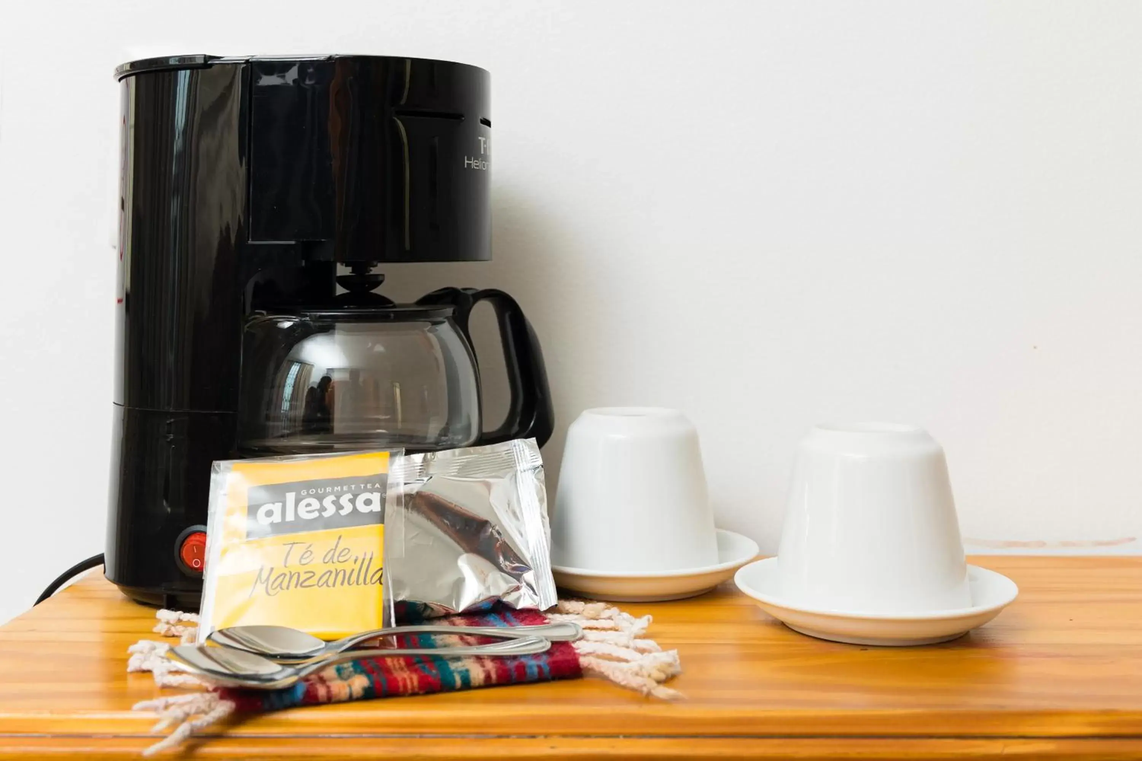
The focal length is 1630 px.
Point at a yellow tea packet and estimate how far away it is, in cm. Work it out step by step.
Location: (299, 543)
Edge pixels: (203, 602), (400, 484)
Apparent size = sqrt((400 - 203)**2 + (602 - 484)**2) = 230 px
True size ~ 10.1 cm
Depth = focal length * true size / apparent size = 1630 * 10.1 / 230 = 71.6 cm
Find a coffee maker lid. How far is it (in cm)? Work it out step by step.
Location: (211, 61)
Edge pixels: (115, 67), (479, 67)
Apparent size = 479 - 115 = 364 px
True size ~ 16.7 cm
Depth = focal length * true size / apparent size = 1630 * 16.7 / 364 = 74.8 cm
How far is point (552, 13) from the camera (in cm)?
88.5
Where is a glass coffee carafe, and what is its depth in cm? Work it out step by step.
Location: (383, 378)
Edge pixels: (243, 384), (543, 369)
Apparent size = sqrt((543 - 243)**2 + (384 - 369)**2) = 300 px
True size ~ 13.8 cm
Depth = focal length * true size / apparent size = 1630 * 13.8 / 300 = 75.0 cm
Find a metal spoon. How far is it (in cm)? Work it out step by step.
Location: (289, 674)
Edge pixels: (173, 661), (549, 647)
Apparent size = sqrt((549 - 173)**2 + (661 - 647)**2) = 376 px
True size ~ 14.9 cm
Depth = focal length * true size / apparent size = 1630 * 14.9 / 376 = 64.6 cm
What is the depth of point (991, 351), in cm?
89.9
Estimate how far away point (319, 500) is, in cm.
72.0
